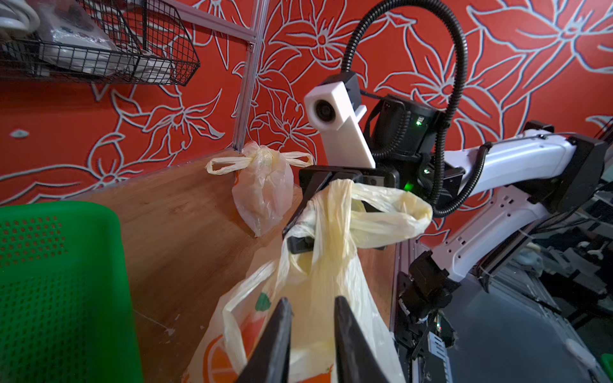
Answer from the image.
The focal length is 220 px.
**Tell me how to nudge the arm so it's aiming right at the green perforated basket at pixel (67, 321). Measure in metres. Roughly is fine. Positive means right and down.**
-0.31, 0.18

**How far is it, along the gripper's heading, from the fingertips to the green perforated basket at pixel (67, 321) (metres)? Roughly is fine.**
0.11

